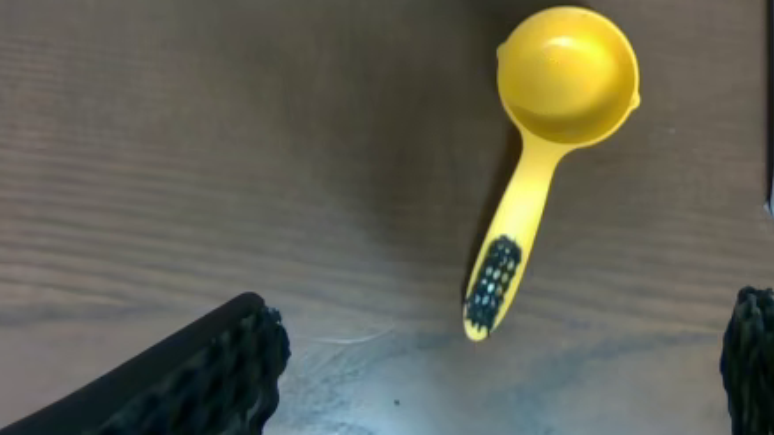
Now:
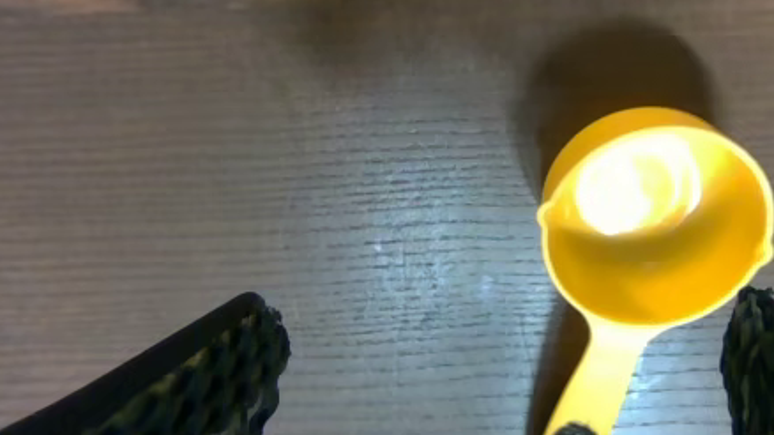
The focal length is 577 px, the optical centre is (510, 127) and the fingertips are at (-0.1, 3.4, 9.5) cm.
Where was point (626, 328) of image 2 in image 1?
[545, 140]
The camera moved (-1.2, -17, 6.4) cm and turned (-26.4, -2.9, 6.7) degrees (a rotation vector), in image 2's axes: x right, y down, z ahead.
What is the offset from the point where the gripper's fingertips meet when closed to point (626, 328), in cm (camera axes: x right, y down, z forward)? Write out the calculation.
In image 1: (545, 140)
Lens distortion: small
Without the rotation = (545, 140) rotated by (26.4, 2.9, -6.7) degrees = (565, -150)
Parallax in y = -150 - 328 = -478 px
Pixels from centre = -150 - 127 = -277 px
Depth = (focal length * move down - pixels from centre * move ahead) / parallax = (577 * (-17) - (-277) * 6.4) / (-478) = (-9809 - (-1772.8)) / (-478) = -8036.2 / (-478) = 16.8 cm
Right of the camera = (x - centre x) * depth / focal length = (626 - 510) * 16.8 / 577 = 3.4 cm
Down from the camera = (y - centre y) * depth / focal length = (328 - 127) * 16.8 / 577 = 5.9 cm
Offset = (right, down, depth) - fingertips = (3.4, 5.9, 16.8) - (-0.1, 3.4, 9.5) = (3.5, 2.5, 7.3) cm
Between the fingers? no
